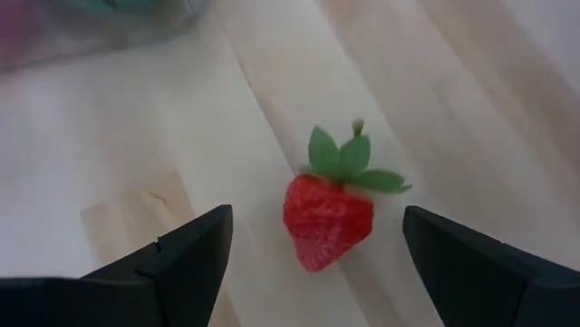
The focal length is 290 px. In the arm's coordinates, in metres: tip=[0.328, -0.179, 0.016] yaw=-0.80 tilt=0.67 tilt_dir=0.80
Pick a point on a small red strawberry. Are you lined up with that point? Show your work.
Small red strawberry: at (328, 216)
Going straight down, the gripper lands at: (319, 217)
Gap right in the image: about 0.002 m
Gap up in the image: about -0.002 m
Image right, in the arm's axes = (cos(yaw), sin(yaw)) = (cos(-0.80), sin(-0.80)) = (0.697, -0.717)
Image up, in the arm's axes = (-sin(yaw), cos(yaw)) = (0.717, 0.697)
Move = gap right * image right + gap up * image up = 0.002 * (0.697, -0.717) + (-0.002) * (0.717, 0.697) = (0.000, -0.003) m
New position = tip + move = (0.328, -0.179) + (0.000, -0.003) = (0.328, -0.182) m
Length of the move = sqrt(0.000^2 + (-0.003)^2) = 0.003 m
Lined up (within 0.02 m)? 0.003 < 0.02, so yes
